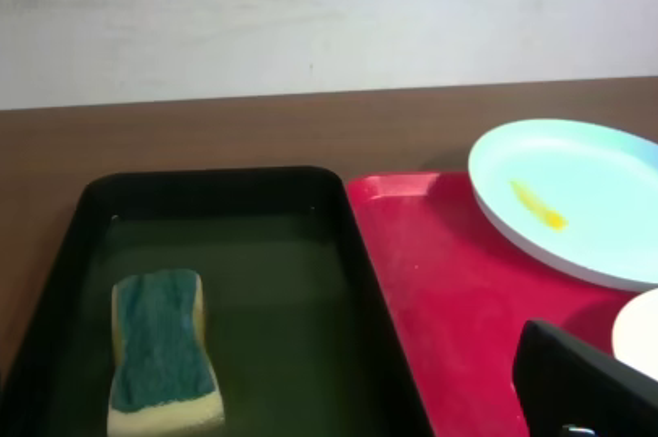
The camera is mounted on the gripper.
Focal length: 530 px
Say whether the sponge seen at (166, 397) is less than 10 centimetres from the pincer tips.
No
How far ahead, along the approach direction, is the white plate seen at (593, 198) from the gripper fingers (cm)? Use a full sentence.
The forward distance from the fingertips along the gripper's pointing direction to the white plate seen at (593, 198) is 28 centimetres.
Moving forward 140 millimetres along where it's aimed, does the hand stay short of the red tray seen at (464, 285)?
Yes
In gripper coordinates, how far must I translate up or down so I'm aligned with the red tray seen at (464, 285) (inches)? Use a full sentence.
The up/down offset of the red tray seen at (464, 285) from the tool axis, in the end effector's frame, is 6 inches down.
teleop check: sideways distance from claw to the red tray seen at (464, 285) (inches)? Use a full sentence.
For the fingers to line up with the red tray seen at (464, 285), the hand should shift 5 inches to the right.
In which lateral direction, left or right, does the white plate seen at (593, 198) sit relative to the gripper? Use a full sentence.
To grasp the white plate seen at (593, 198), the jaws have to slide right.
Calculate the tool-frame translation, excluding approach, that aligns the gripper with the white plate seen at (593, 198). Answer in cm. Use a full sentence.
In the end effector's frame, pointing the fingers straight at the white plate seen at (593, 198) calls for a shift of 26 centimetres to the right and 13 centimetres down.
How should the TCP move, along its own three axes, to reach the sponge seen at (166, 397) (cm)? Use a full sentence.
In gripper coordinates, the offset from the fingertips to the sponge seen at (166, 397) is 4 centimetres to the left, 13 centimetres down and 10 centimetres forward.
